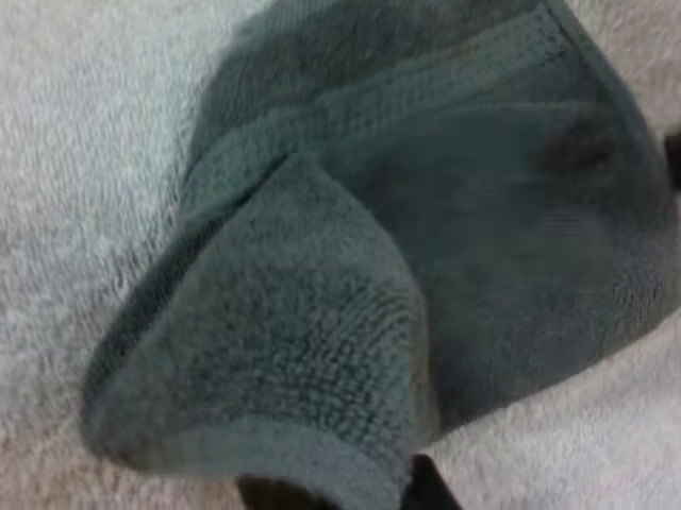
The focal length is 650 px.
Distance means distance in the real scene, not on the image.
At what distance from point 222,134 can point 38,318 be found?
0.104m

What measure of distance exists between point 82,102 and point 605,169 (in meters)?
0.171

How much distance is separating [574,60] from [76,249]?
16.7cm

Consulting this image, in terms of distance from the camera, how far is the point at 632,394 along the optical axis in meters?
0.277

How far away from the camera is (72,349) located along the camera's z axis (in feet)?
0.696

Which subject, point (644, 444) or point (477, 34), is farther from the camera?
point (644, 444)

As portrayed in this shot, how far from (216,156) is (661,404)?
22.7cm

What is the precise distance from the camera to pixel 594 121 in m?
0.183

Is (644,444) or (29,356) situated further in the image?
(644,444)

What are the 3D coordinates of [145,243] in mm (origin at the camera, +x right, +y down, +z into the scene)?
(-72, -8, 224)

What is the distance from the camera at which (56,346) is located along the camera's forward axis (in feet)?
0.692

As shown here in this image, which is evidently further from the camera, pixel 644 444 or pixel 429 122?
pixel 644 444

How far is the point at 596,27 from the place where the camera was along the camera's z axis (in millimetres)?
302

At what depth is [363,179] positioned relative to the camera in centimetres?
15.9

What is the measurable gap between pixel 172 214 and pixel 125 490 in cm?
9.3

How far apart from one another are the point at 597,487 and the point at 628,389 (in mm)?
43

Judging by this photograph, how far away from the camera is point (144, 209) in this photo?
225 millimetres

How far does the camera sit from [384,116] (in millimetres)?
164

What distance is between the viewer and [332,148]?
157 mm

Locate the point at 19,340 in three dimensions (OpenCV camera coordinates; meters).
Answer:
(-0.106, 0.024, 0.207)

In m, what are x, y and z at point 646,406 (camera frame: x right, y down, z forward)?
(0.124, 0.060, 0.278)
